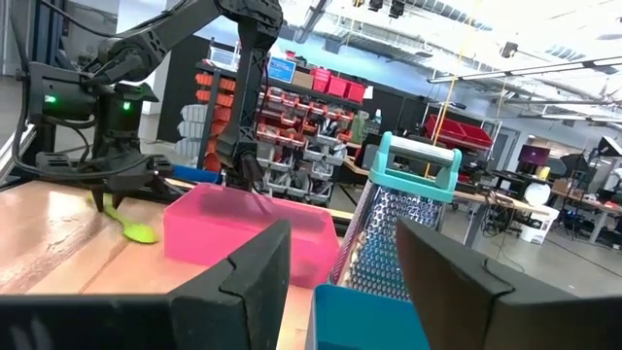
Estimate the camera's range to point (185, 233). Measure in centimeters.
Somewhere near 43.3 centimeters.
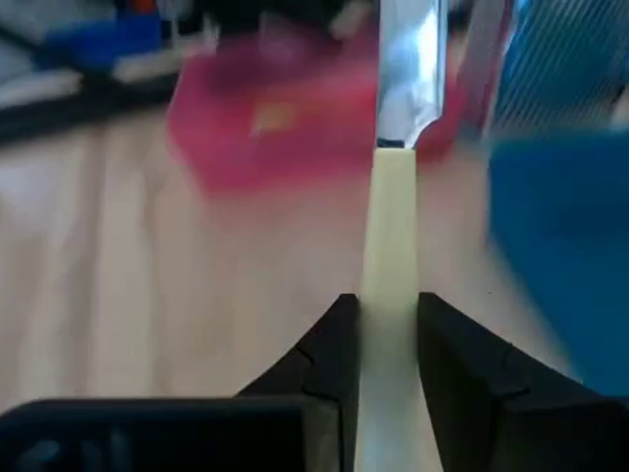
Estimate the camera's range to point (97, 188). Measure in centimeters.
Somewhere near 42.0 centimeters.
